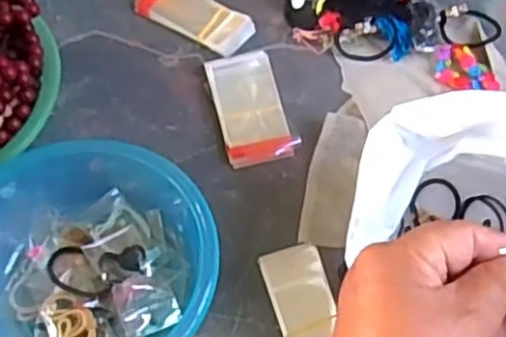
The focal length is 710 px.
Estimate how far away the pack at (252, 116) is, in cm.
72.0
